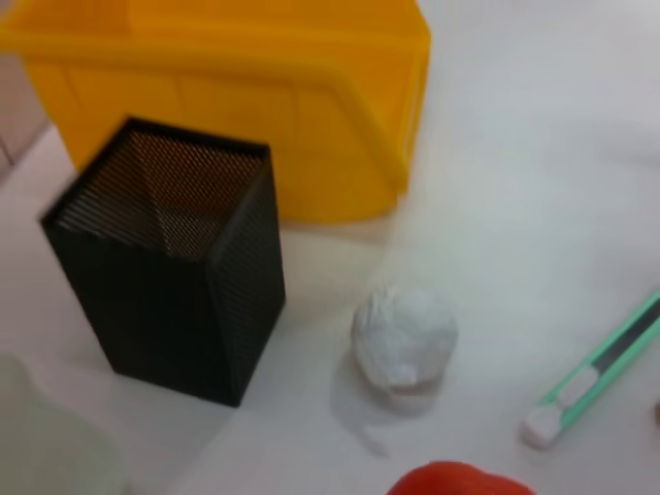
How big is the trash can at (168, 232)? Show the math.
Physical size ≈ 12.8 cm
Endpoints: (138, 378), (190, 132)
Size in pixels = √((190 − 138)² + (378 − 132)²) = 251 px
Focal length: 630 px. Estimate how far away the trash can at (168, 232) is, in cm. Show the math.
Depth = focal length × physical size ÷ size in pixels = 630 × 12.8 ÷ 251 = 32.1 cm
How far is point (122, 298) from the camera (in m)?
0.265
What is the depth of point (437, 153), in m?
0.436
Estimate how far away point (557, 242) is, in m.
0.380
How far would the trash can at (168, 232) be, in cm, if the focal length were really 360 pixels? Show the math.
Depth = focal length × physical size ÷ size in pixels = 360 × 12.8 ÷ 251 = 18.4 cm
